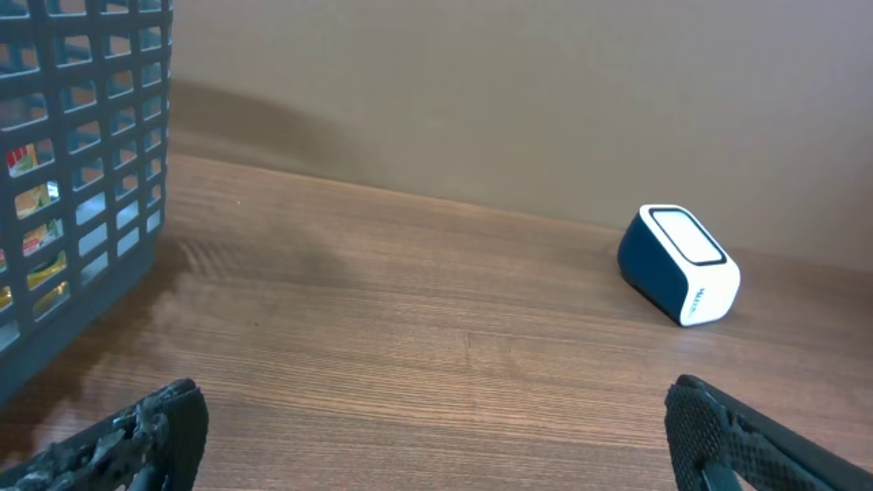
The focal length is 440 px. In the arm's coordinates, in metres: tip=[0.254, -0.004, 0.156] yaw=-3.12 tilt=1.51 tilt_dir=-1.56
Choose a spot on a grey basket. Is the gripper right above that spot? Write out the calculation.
Grey basket: pixel (83, 47)
Going straight down, the gripper lands: below the image
Gap right in the image ≈ -0.204 m
Gap up in the image ≈ 0.199 m
Image right, in the arm's axes = (cos(yaw), sin(yaw)) = (cos(-3.12), sin(-3.12)) = (-1.000, -0.022)
Image up, in the arm's axes = (-sin(yaw), cos(yaw)) = (0.022, -1.000)
Move = gap right * image right + gap up * image up = -0.204 * (-1.000, -0.022) + 0.199 * (0.022, -1.000) = (0.208, -0.195) m
Target = tip + move = (0.254, -0.004) + (0.208, -0.195) = (0.462, -0.199) m
Distance to move = sqrt(0.208^2 + (-0.195)^2) = 0.285 m
Lined up (within 0.02 m)? 0.285 >= 0.02, so no
